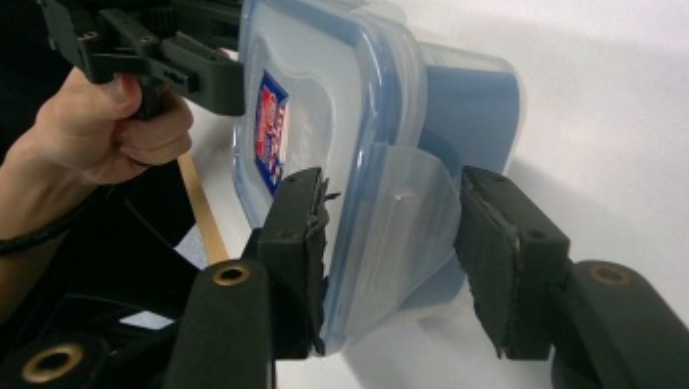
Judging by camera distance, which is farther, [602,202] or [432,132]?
[602,202]

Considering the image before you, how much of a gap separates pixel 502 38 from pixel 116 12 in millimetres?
180

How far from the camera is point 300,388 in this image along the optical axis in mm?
181

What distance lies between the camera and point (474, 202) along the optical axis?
0.283 ft

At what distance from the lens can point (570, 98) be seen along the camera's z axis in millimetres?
149

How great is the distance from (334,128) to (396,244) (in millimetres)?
28

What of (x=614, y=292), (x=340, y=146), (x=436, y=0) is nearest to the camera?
(x=614, y=292)

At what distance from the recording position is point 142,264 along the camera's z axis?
0.467 m

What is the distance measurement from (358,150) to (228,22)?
0.563ft

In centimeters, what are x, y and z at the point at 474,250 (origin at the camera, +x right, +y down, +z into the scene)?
(2.6, 1.1, 8.7)

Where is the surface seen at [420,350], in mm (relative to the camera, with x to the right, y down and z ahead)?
(26, 54, 151)

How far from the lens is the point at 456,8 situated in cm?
20.7

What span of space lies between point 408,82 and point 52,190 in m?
0.320

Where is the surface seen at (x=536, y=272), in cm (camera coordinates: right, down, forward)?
(3.1, 1.3, 7.0)

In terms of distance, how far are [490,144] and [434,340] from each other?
0.077 meters

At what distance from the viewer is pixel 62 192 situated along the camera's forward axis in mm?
314

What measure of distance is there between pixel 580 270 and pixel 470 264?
0.073ft

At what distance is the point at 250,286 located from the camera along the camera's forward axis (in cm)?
6.4

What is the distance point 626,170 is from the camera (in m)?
0.128

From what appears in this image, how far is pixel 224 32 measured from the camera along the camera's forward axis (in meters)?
0.225

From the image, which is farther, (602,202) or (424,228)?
(602,202)

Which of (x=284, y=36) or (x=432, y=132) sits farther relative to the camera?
(x=284, y=36)

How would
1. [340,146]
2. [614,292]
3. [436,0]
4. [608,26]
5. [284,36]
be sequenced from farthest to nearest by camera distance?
[436,0], [608,26], [284,36], [340,146], [614,292]
